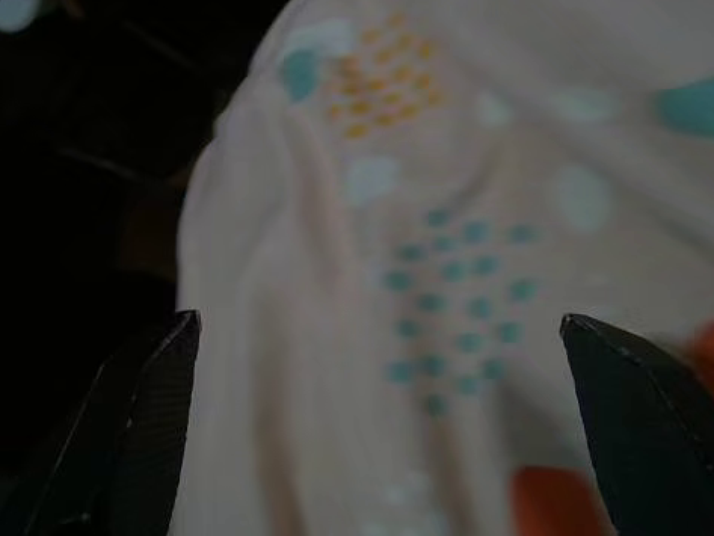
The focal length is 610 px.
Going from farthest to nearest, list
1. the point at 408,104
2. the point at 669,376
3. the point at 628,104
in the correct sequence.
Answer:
the point at 408,104 → the point at 628,104 → the point at 669,376

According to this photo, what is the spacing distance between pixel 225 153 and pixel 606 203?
17.7 cm

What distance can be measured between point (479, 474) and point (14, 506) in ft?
0.345

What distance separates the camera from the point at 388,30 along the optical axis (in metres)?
0.200

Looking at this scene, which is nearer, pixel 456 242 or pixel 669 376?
pixel 669 376

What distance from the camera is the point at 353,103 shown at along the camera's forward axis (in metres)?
0.203

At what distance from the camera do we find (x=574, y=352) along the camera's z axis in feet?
0.352

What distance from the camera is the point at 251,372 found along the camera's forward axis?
0.207 metres

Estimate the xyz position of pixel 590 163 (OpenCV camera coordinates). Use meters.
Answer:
(0.054, -0.024, 0.142)

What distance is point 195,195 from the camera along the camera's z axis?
1.031ft

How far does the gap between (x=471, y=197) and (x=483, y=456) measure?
0.217ft

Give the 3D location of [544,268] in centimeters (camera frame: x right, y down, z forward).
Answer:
(4.5, 0.0, 14.8)

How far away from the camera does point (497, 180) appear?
0.527 feet

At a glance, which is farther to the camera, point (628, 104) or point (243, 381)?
point (243, 381)

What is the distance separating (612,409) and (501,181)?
0.254 feet

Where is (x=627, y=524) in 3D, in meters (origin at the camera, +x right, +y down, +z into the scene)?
(0.039, 0.037, 0.090)

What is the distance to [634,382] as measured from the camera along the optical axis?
90mm

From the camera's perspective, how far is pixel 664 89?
12.9cm

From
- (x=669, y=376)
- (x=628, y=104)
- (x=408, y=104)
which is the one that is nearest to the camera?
(x=669, y=376)

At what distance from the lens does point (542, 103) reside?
0.497ft

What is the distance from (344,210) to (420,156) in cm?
3.0

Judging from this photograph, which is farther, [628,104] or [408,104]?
[408,104]
